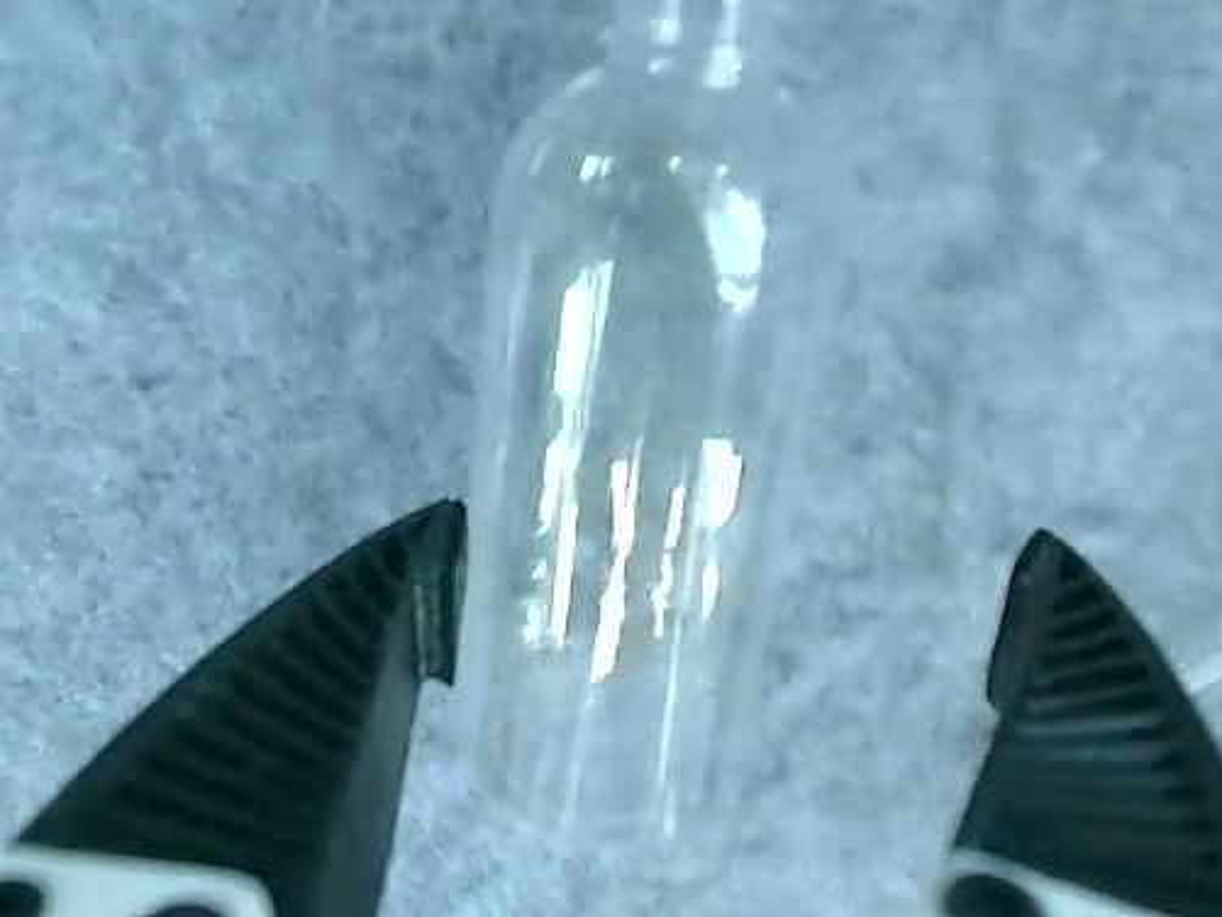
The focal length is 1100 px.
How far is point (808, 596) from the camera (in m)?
0.172
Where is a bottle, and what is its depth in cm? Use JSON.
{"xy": [654, 296], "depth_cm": 15.4}
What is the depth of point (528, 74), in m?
0.142
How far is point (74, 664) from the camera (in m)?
0.177
